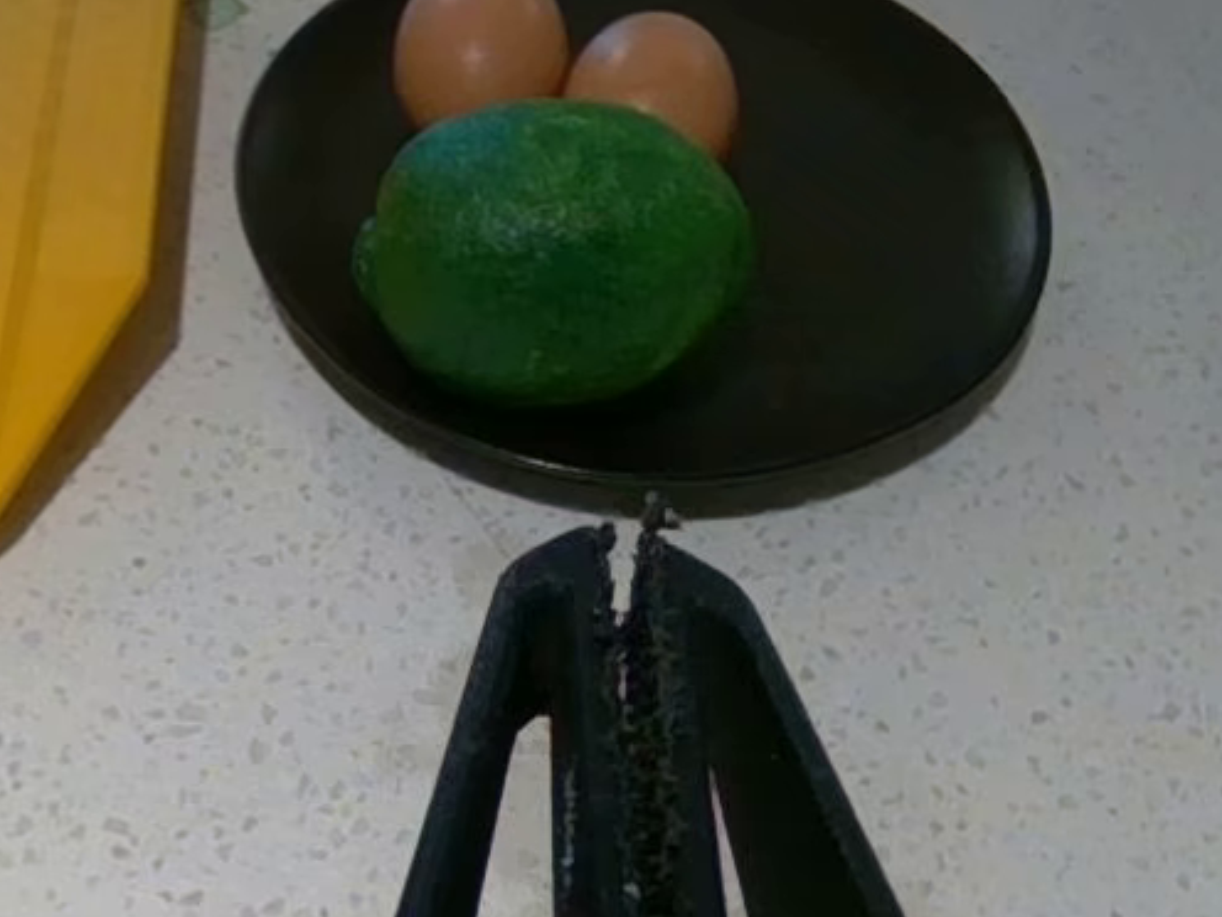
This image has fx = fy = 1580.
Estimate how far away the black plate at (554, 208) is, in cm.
38.9
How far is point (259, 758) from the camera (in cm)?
32.2
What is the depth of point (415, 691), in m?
0.332
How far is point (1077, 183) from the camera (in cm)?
42.5
